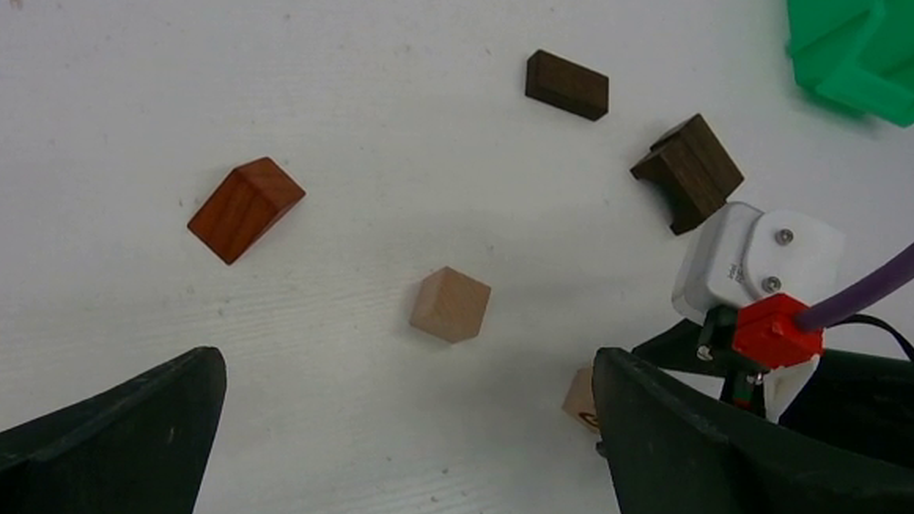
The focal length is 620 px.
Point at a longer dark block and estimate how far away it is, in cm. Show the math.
Position in the image: (560, 84)
Edge pixels: (528, 70), (607, 101)
Span in the image = sqrt((607 - 528)^2 + (101 - 70)^2) = 85 px
Actual span: about 6.1 cm
Depth = focal length * actual span / span in the image = 620 * 6.1 / 85 = 44.5 cm
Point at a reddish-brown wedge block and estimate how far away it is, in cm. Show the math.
Position in the image: (257, 194)
Edge pixels: (207, 244), (282, 170)
Span in the image = sqrt((282 - 207)^2 + (244 - 170)^2) = 105 px
Actual span: about 5.7 cm
Depth = focal length * actual span / span in the image = 620 * 5.7 / 105 = 33.7 cm
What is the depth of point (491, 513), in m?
0.344
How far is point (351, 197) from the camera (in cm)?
35.8
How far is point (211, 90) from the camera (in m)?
0.340
